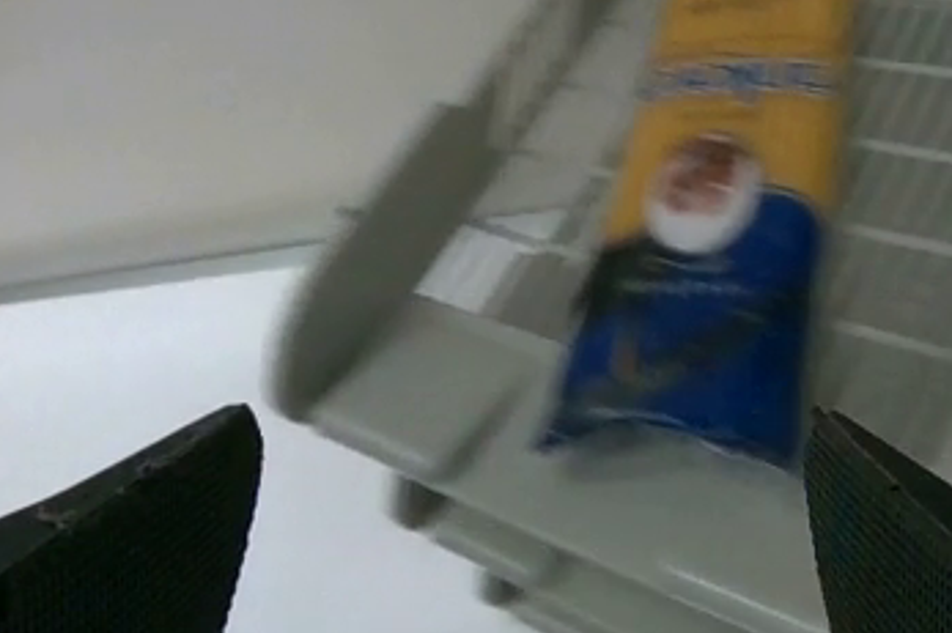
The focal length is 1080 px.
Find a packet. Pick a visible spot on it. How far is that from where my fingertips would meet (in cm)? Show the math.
Where the fingertips would meet: pixel (527, 434), depth ≈ 14.9 cm
Packet: pixel (689, 343), depth ≈ 34.4 cm
Forward = object depth − fingertip depth = 34.4 − 14.9 = 19.5 cm
Right of the fingertips ≈ 4.4 cm
Down from the fingertips ≈ -0.4 cm
Straight-line distance = √(forward² + right² + down²) = √(19.5² + 4.4² + (-0.4)²) = 20.0 cm
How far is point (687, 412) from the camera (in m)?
0.330
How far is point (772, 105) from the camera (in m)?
0.395
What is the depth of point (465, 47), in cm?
63.7
